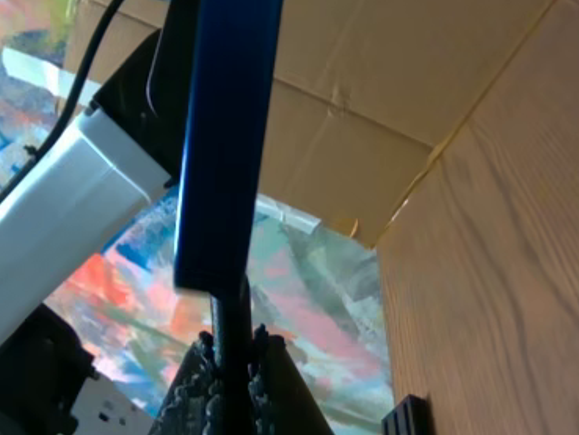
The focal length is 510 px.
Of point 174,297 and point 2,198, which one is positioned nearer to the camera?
point 2,198

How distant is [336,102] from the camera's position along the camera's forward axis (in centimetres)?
78.3

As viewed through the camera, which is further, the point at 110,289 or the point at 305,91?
the point at 110,289

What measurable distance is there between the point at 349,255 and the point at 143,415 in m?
0.643

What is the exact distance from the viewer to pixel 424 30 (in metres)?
0.709

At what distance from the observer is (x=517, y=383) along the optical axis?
482 mm

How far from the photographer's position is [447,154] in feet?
2.598

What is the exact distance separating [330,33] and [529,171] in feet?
1.052

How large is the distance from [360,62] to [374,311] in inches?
19.91

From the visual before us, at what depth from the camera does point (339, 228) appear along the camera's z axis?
91.8 cm

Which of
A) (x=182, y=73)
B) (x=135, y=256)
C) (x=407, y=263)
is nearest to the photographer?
(x=182, y=73)

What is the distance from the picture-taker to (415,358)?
0.655 meters

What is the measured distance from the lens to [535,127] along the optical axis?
0.605 metres

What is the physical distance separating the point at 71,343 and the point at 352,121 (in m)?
0.567

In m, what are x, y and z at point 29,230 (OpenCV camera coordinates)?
(-0.133, 0.007, 0.246)

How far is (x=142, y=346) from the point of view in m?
1.158

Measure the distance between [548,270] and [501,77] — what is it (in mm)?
334

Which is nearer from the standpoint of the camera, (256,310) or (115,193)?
(115,193)

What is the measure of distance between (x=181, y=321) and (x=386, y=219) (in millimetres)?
504

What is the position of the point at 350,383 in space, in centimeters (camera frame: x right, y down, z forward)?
(12.9, 36.2, 115.1)

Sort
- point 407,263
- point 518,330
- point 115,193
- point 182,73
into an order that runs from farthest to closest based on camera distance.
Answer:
point 407,263 > point 518,330 > point 115,193 > point 182,73

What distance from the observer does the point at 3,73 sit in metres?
0.808

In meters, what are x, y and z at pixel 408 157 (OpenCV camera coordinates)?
(0.183, -0.094, 0.824)
